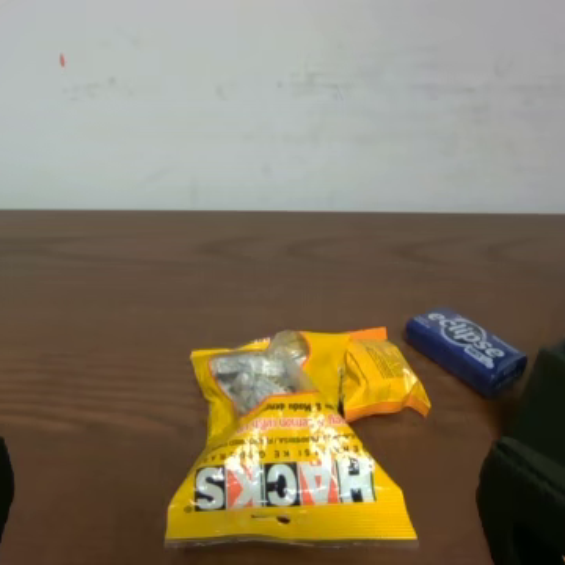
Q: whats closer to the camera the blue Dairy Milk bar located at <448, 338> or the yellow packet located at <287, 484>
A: the yellow packet
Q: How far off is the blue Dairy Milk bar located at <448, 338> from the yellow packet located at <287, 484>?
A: 178 millimetres
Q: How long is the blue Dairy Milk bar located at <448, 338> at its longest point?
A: 78 millimetres
